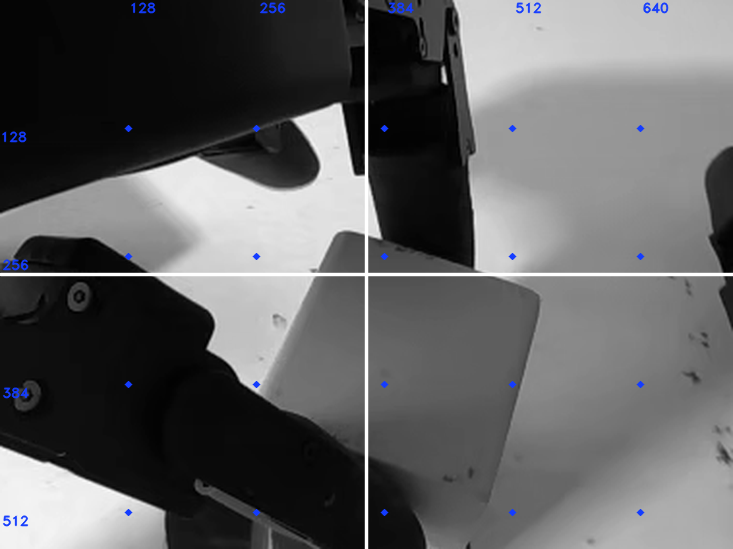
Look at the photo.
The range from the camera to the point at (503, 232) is 31 cm.
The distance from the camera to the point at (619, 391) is 28 cm.
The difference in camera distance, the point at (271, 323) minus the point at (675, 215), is -7 cm.
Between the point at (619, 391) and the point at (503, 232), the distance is 7 cm.
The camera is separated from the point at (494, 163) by 33 cm.
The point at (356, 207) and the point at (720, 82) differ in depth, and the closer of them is the point at (356, 207).
